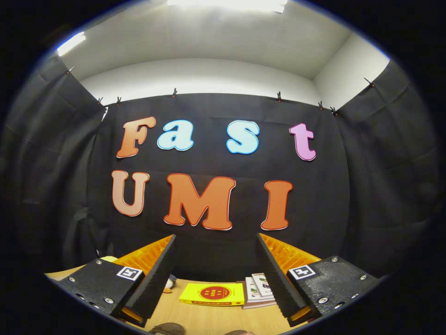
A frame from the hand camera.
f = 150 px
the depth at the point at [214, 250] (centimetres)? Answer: 72.4 cm.
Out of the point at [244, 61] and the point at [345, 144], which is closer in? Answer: The point at [345, 144].
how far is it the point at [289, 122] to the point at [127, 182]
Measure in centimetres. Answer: 127.4 cm.
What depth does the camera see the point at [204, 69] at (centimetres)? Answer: 180.1 cm.
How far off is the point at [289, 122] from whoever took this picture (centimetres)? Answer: 103.3 cm.
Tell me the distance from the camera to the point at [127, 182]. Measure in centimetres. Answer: 89.2 cm.
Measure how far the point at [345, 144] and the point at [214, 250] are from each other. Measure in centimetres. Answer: 137.2 cm.
